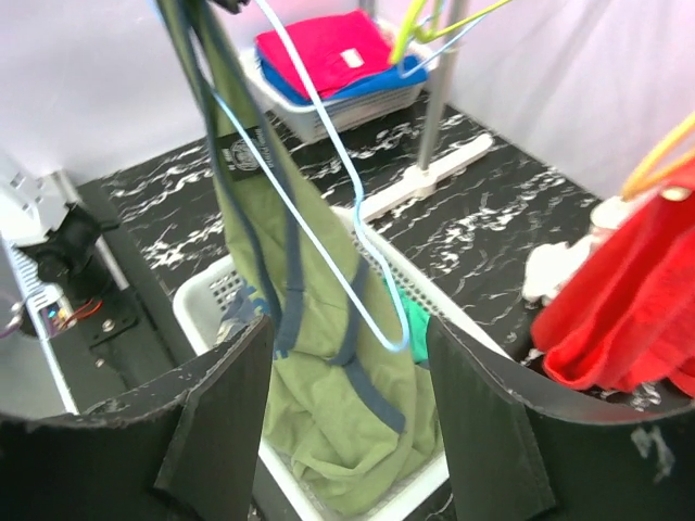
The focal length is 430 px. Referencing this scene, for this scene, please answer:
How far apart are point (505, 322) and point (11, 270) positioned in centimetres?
75.9

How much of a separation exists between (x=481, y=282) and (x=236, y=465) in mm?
597

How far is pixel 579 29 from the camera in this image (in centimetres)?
65.4

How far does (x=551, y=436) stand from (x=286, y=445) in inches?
14.41

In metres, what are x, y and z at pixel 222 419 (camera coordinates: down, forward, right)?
(0.033, 0.091, -0.028)

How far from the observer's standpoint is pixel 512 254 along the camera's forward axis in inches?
27.03

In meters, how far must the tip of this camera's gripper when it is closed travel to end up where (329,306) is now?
0.23

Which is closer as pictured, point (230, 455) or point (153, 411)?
point (153, 411)

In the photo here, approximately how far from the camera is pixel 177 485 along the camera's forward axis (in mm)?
69

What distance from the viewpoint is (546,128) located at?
2.579ft

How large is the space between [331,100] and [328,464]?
0.61 meters

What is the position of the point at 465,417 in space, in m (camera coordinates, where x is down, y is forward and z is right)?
(0.035, 0.099, 0.026)

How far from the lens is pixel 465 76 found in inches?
34.39

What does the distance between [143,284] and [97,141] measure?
353mm

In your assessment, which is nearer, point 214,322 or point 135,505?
point 135,505

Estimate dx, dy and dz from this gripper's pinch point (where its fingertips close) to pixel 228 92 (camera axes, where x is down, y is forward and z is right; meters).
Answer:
(-0.145, 0.159, -0.088)

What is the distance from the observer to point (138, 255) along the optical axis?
0.68 meters

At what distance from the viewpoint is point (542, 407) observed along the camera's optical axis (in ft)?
0.22

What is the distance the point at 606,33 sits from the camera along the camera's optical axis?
0.63 metres

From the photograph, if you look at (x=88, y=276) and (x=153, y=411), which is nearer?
(x=153, y=411)

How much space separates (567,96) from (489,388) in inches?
31.19

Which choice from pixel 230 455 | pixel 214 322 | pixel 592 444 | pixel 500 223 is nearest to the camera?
pixel 592 444

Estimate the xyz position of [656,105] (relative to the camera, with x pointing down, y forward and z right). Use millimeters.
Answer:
(-237, 624, 452)

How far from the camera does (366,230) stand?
57.3 centimetres

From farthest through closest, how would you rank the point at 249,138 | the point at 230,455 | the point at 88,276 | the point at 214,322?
the point at 88,276 > the point at 214,322 > the point at 249,138 > the point at 230,455

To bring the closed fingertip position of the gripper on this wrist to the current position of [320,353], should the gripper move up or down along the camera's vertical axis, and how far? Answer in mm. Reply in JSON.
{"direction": "down", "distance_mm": 59}

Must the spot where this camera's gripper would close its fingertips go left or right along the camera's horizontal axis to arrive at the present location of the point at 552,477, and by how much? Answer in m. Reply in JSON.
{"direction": "right", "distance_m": 0.029}
